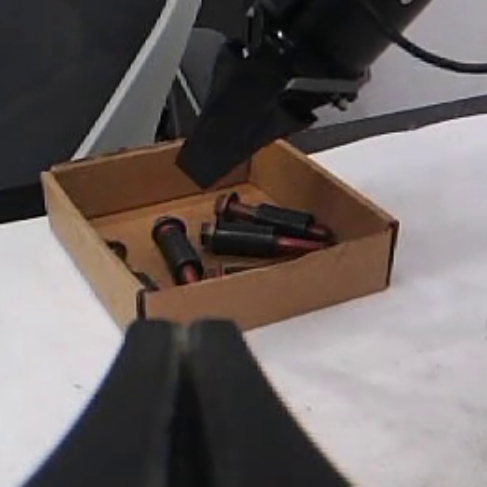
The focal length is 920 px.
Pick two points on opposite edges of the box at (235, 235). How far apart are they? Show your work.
True span ≈ 18.9 cm
Endpoints: (61, 239), (397, 233)
Span in the image = sqrt((397 - 61)^2 + (239 - 233)^2) = 336 px
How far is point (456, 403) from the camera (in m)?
0.421
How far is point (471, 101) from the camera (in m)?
0.768
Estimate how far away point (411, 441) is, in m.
0.399
